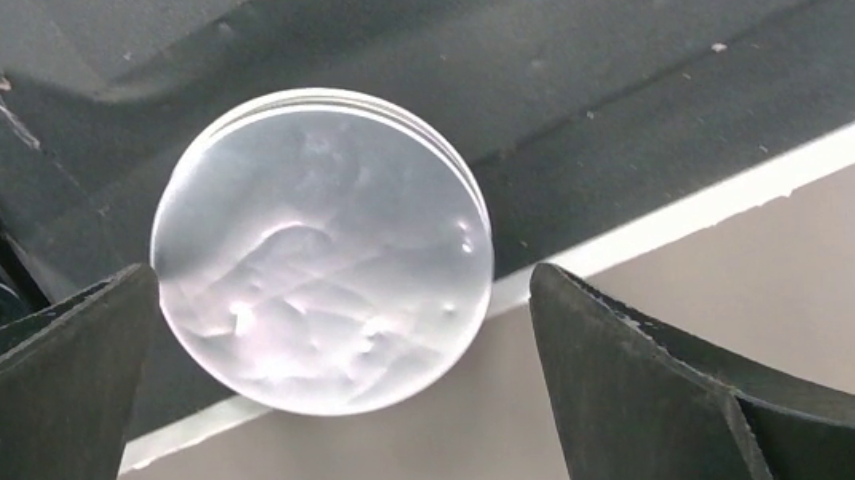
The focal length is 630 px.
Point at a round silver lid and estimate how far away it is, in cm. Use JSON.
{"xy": [323, 236], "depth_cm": 12.9}
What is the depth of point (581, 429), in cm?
11.8
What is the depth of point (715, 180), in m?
0.157
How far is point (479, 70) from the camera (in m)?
0.148
